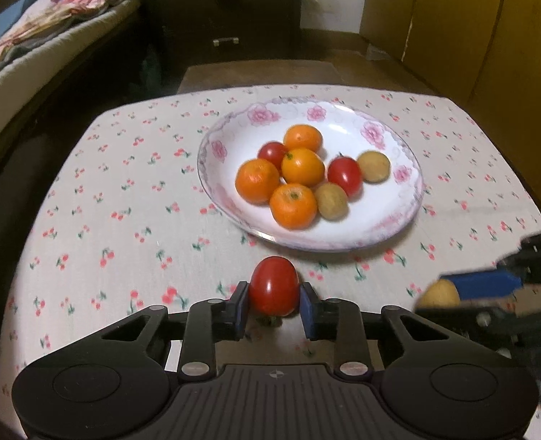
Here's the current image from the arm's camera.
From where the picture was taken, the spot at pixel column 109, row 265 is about 177 mm away.
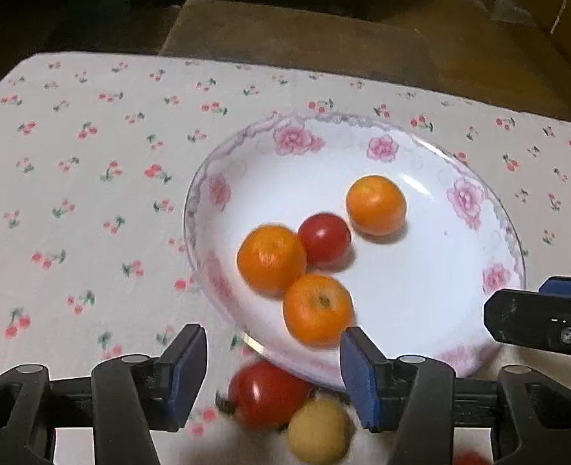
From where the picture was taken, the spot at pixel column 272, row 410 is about 192 mm away.
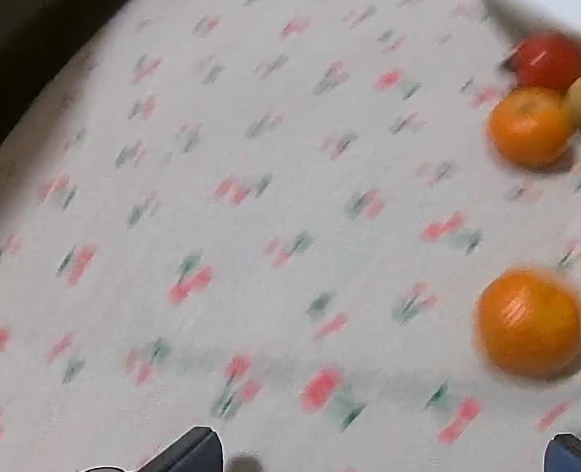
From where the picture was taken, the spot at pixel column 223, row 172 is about 244 mm away.
